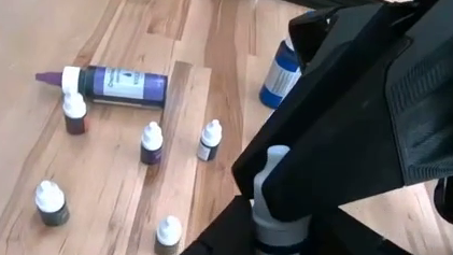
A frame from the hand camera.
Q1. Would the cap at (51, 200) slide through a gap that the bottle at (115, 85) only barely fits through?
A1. yes

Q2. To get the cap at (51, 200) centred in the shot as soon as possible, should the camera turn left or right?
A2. left

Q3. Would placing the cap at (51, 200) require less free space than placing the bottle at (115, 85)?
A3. yes

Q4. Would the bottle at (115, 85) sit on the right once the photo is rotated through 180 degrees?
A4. yes

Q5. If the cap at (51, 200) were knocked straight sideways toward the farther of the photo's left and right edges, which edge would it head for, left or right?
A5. right

